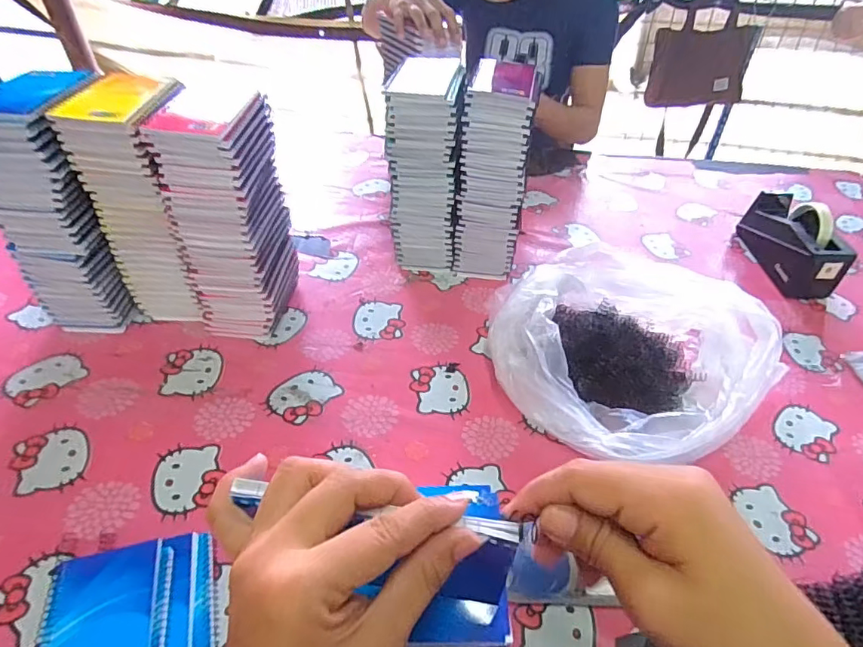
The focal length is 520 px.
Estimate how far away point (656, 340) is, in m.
0.62
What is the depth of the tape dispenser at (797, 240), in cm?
88.6
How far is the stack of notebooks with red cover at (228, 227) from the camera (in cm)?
67.3
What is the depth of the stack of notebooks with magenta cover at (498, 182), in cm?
79.7
